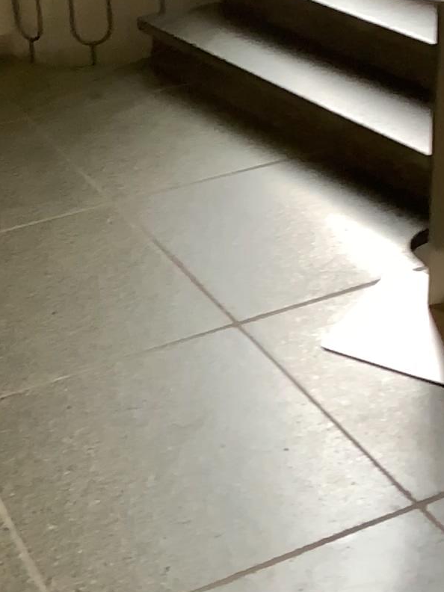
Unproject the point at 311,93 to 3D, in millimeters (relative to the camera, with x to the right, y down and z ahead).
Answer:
(267, -600, 3513)

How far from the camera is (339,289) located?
9.49ft

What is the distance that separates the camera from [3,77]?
4.27 meters

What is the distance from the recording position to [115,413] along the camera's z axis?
249cm

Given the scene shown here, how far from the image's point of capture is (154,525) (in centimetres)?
220

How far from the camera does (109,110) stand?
155 inches

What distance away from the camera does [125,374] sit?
261 cm

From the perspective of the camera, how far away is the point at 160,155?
3.60 metres

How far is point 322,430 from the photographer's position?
7.96ft

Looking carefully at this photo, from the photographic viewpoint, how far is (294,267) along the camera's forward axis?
299 centimetres
